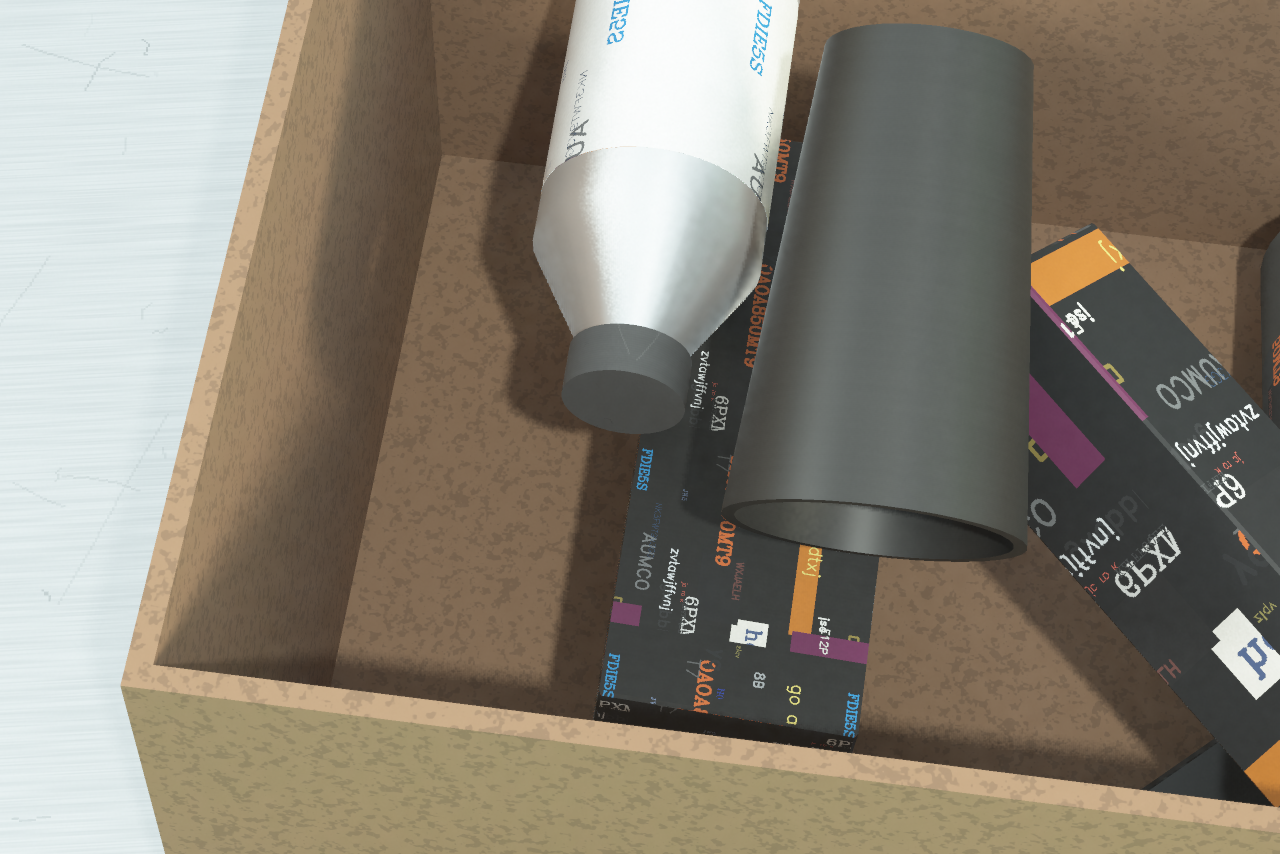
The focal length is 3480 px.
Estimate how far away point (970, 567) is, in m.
0.961
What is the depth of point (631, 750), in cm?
69.0
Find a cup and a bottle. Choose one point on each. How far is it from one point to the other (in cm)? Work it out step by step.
Cup: pixel (899, 309), depth ≈ 75.5 cm
Bottle: pixel (659, 191), depth ≈ 83.1 cm
Gap in the image plane ≈ 6.0 cm
Depth gap = 83.1 - 75.5 = 7.6 cm
Distance = √(gap in the image plane² + depth gap²) = √(6.0² + 7.6²) = 9.7 cm
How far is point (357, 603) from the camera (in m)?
0.955
